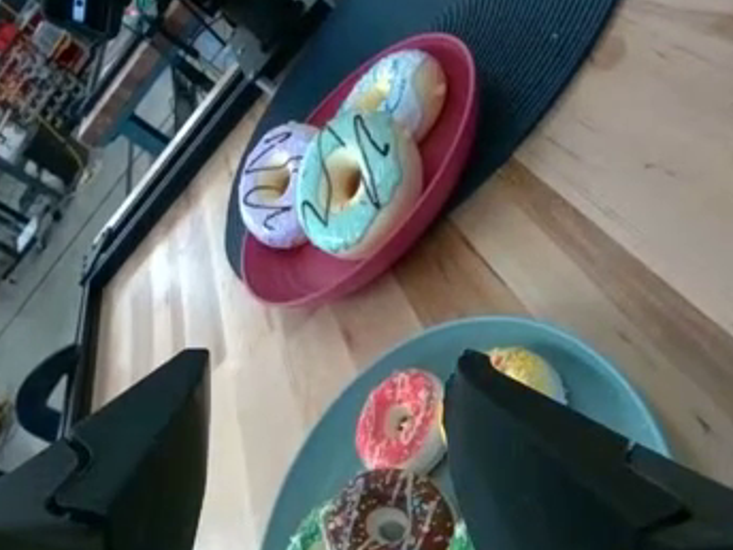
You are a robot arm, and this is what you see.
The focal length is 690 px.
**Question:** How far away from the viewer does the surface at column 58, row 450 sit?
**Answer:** 2.7 in

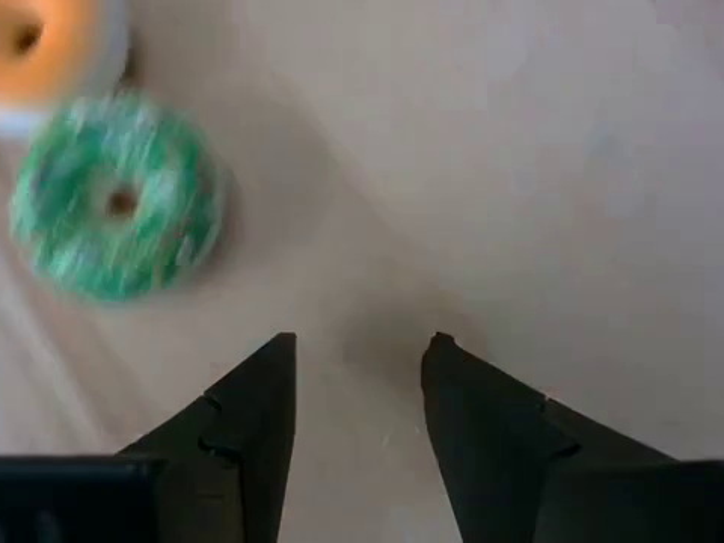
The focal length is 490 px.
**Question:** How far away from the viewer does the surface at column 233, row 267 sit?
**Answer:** 4.8 in

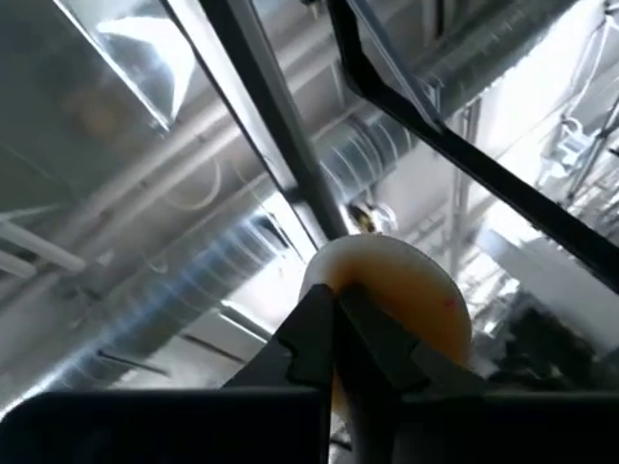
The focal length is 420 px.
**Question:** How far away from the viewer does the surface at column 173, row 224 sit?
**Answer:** 108.5 in

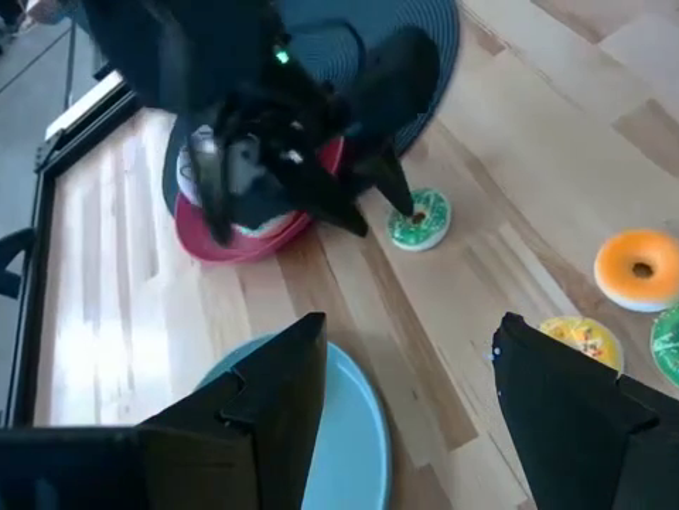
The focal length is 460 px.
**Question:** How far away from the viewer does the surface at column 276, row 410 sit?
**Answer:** 2.6 in

